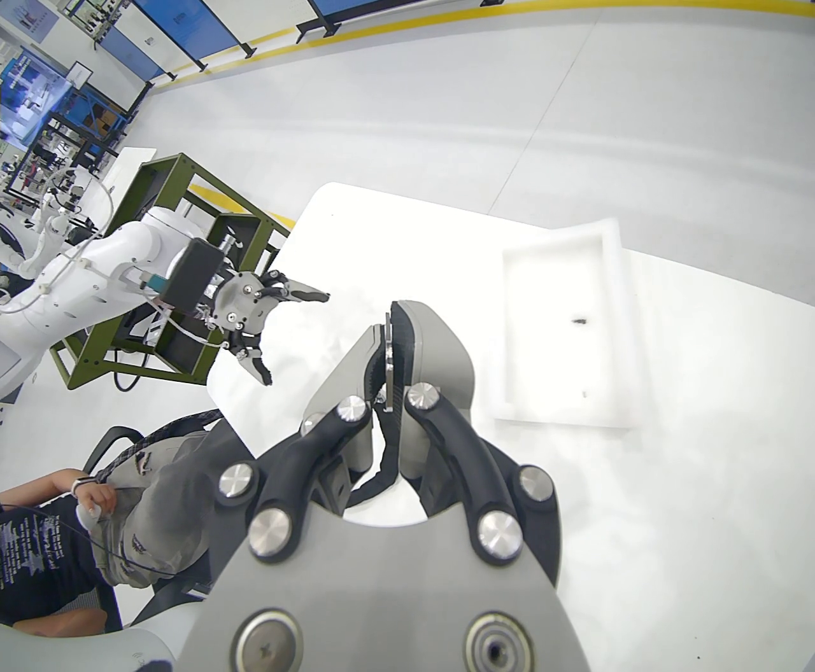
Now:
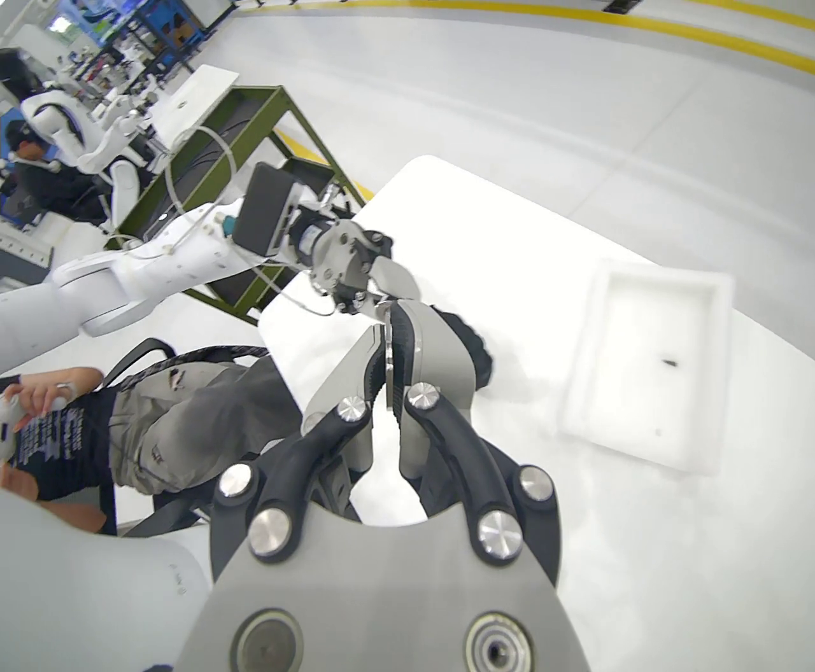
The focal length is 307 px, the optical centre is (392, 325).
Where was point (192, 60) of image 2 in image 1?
[119, 145]
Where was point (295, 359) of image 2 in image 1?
[246, 413]
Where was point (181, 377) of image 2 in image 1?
[147, 460]
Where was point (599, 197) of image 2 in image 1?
[518, 178]
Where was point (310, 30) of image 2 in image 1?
[223, 91]
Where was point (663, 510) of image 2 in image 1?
[611, 471]
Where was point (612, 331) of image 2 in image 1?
[521, 306]
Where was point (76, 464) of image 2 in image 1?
[63, 573]
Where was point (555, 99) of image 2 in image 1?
[458, 99]
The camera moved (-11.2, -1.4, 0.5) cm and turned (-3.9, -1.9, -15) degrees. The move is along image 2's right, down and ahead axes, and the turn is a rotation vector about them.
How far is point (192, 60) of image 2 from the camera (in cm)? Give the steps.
In image 1: (119, 145)
Lens distortion: too large to triangulate
Depth ≈ 457.9 cm
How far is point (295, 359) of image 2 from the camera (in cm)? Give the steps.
In image 1: (246, 413)
Lens distortion: small
With the camera's turn undone = (246, 413) rotated by (3.9, 1.9, 15) degrees = (245, 352)
Disparity in x = 245 - 295 = -50 px
Pixels from centre = 245 - 392 = -147 px
Depth = (focal length · move right - pixels from centre · move ahead) / disparity = (307 · (-11.2) - (-147) · 0.5) / (-50) = (-3438.4 - (-73.5)) / (-50) = -3364.9 / (-50) = 67.3 cm
